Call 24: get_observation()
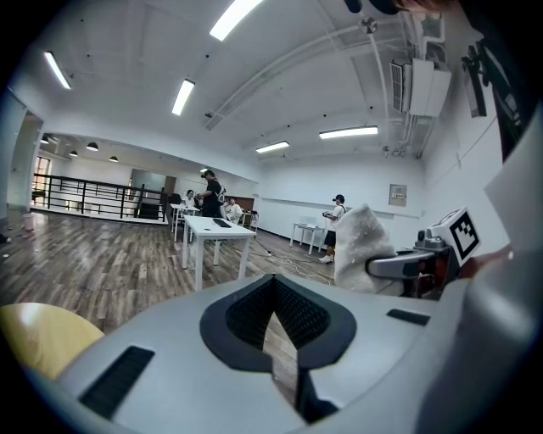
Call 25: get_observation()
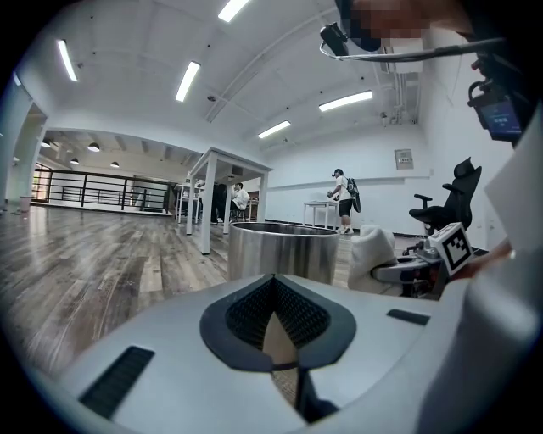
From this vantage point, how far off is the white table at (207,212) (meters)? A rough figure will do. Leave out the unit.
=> 0.8
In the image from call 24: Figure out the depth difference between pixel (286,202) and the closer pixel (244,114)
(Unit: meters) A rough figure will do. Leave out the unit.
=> 2.1
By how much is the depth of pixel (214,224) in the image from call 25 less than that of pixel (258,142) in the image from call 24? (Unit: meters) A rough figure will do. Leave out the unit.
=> 1.6
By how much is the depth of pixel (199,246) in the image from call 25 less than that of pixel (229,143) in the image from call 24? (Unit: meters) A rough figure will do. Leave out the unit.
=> 3.3
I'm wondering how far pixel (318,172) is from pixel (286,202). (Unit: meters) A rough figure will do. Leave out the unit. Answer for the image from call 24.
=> 1.7
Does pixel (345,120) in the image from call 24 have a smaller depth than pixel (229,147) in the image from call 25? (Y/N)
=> Y
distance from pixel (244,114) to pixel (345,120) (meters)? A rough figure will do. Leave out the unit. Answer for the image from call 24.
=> 2.6
